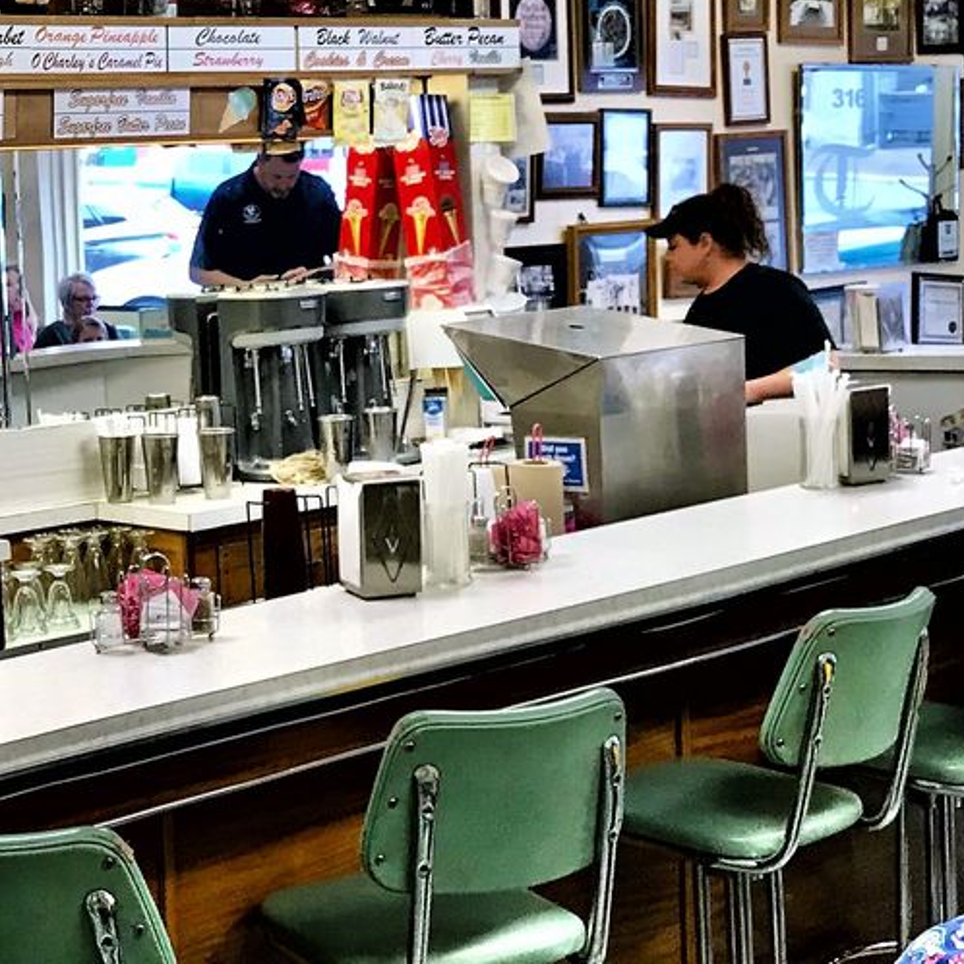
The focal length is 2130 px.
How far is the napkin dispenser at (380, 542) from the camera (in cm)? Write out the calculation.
Edges: (379, 472), (378, 600)
True span ≈ 21.9 cm
Span in pixels = √((379 − 378)² + (600 − 472)²) = 128 px
Distance from the camera = focal length × true span ÷ span in pixels = 2130 × 21.9 ÷ 128 = 364.4 cm
